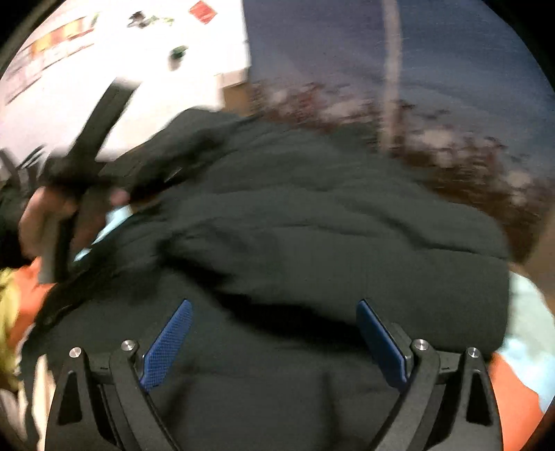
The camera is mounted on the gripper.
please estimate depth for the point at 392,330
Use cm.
7.6 cm

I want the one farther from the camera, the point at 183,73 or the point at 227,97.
The point at 183,73

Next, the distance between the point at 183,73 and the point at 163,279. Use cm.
212.3 cm

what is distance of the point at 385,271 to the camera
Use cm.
14.8 cm

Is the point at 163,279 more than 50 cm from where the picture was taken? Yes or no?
No

